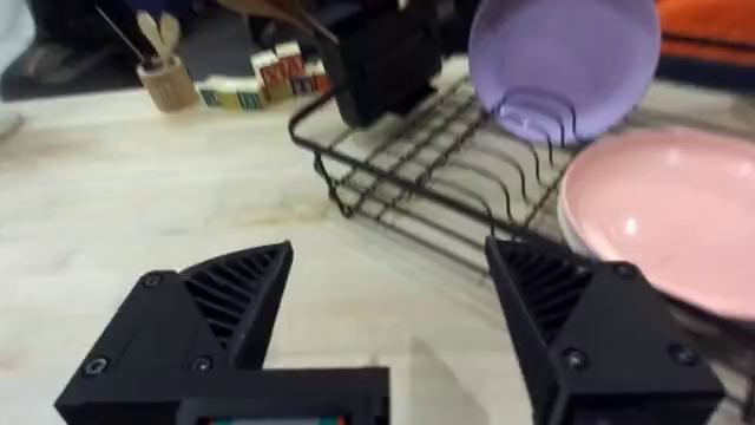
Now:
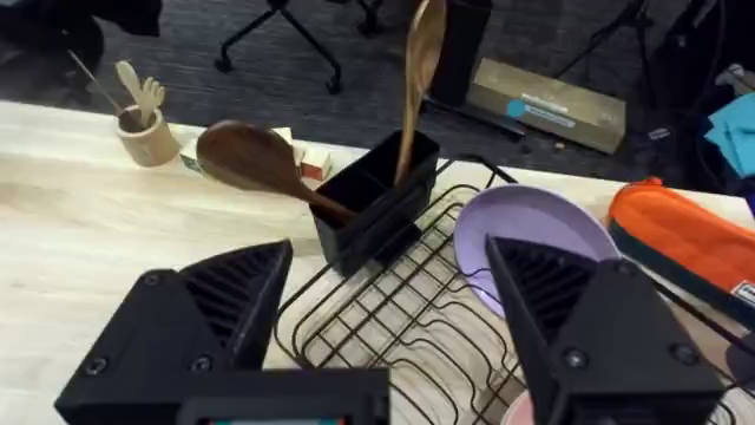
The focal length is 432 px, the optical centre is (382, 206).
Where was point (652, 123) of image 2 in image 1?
hidden
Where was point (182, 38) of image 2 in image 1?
hidden
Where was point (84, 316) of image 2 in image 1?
[111, 215]
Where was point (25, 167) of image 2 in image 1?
[63, 131]
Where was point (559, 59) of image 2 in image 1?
hidden
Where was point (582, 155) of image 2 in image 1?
hidden
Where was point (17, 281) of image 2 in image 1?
[51, 202]
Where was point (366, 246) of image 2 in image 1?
[376, 85]
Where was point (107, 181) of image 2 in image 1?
[135, 127]
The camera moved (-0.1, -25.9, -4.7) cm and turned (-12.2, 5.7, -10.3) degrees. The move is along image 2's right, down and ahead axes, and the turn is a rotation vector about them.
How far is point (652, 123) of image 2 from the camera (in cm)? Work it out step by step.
Match in image 1: hidden, so can't triangulate
Depth: about 215.5 cm
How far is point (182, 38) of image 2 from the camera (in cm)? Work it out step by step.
Match in image 1: hidden, so can't triangulate
Depth: about 219.9 cm
